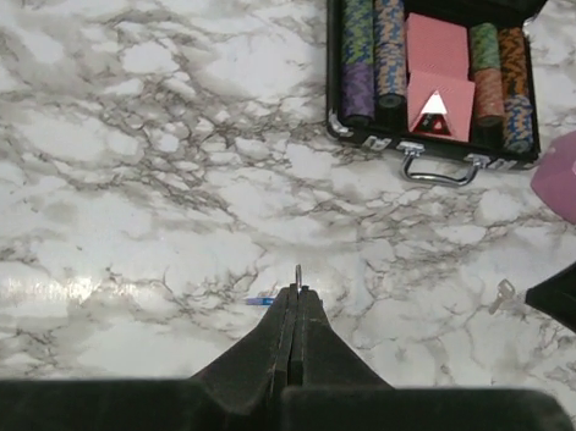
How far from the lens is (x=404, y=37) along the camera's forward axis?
600 millimetres

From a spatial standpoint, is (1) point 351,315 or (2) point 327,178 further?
(2) point 327,178

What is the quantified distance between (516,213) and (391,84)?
249 mm

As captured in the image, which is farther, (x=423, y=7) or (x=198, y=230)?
(x=423, y=7)

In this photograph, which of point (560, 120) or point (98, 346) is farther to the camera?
point (560, 120)

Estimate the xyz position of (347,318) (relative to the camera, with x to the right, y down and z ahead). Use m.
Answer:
(0.067, 0.115, 0.528)

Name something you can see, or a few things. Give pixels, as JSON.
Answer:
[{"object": "thin silvery keyring", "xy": [299, 275]}]

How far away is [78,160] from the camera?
495 millimetres

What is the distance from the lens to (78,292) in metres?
0.46

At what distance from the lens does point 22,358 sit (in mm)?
437

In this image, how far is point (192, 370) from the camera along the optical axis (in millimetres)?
471

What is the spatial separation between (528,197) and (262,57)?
1.322ft

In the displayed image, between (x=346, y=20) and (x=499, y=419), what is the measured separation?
1.996 feet

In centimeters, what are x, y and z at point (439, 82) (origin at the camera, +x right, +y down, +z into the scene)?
(19.3, -16.9, 60.6)

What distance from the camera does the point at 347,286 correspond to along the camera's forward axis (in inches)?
21.17

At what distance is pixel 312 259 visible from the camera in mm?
534

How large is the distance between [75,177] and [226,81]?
197mm

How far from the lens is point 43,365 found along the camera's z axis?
439 mm
